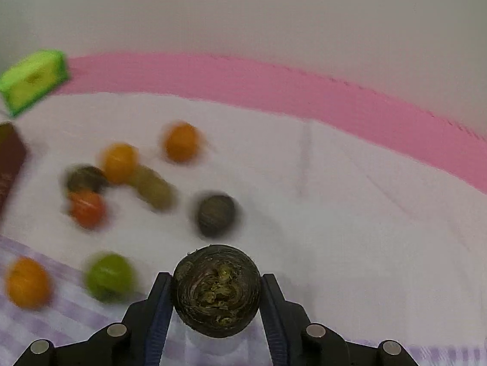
the dark fruit physical width: 3.6 cm
the dark fruit depth (from camera): 9.9 cm
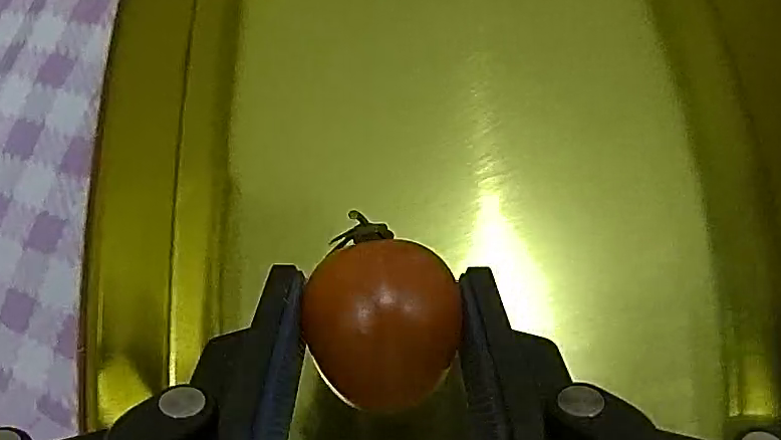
the red tomato physical width: 3.0 cm
the gold tin tray depth (from camera): 19.1 cm
